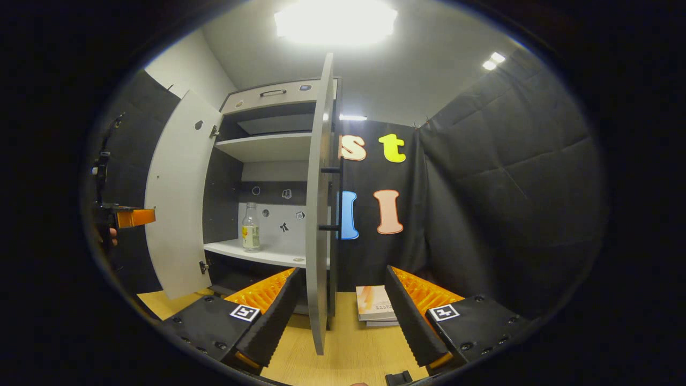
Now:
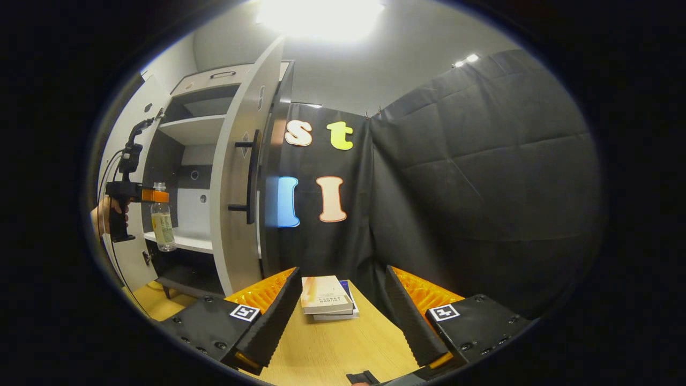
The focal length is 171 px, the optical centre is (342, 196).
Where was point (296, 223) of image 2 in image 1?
[355, 235]
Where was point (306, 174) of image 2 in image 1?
[364, 188]
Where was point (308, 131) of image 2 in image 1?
[362, 145]
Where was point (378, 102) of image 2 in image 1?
[425, 112]
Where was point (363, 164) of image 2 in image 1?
[416, 175]
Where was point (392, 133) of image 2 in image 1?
[443, 143]
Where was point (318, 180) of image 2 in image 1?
[375, 193]
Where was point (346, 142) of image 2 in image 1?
[399, 154]
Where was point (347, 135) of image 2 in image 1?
[399, 147]
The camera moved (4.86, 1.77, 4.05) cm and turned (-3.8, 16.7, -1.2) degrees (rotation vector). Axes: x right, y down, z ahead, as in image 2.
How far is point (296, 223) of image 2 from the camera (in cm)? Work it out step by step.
In image 1: (355, 235)
Lens distortion: small
Without the rotation = (355, 235) rotated by (3.8, -16.7, 1.2) degrees = (304, 224)
Parallax in x = 304 - 296 = 8 px, too small to triangulate
Estimated depth ~ 87.4 cm
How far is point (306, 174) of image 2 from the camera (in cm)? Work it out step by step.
In image 1: (364, 188)
Lens distortion: small
Without the rotation = (364, 188) rotated by (3.8, -16.7, 1.2) degrees = (314, 176)
Parallax in x = 314 - 306 = 8 px, too small to triangulate
Estimated depth ~ 100.2 cm
